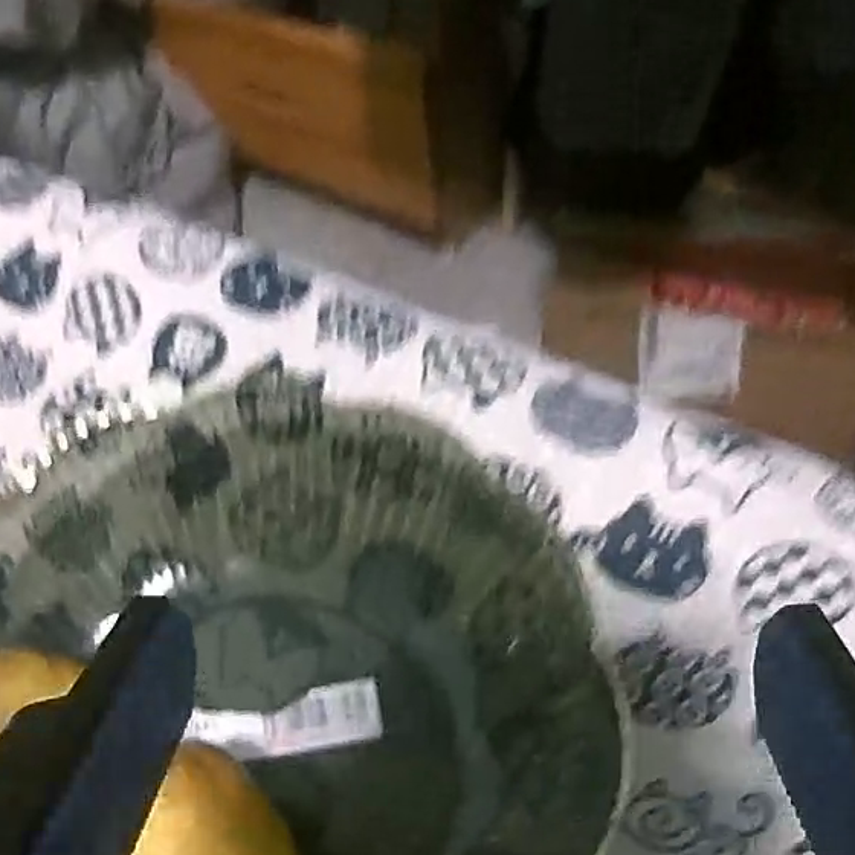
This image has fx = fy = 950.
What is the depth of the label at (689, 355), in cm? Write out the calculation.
Real size ~ 7.4 cm
Opposite edges: (639, 349), (740, 362)
Size in pixels = sqrt((740 - 639)**2 + (362 - 349)**2) = 102 px
Distance from the camera = focal length * real size / size in pixels = 950 * 7.4 / 102 = 68.9 cm
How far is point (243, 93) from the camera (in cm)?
86.7
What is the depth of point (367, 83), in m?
0.772
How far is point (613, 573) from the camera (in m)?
0.314
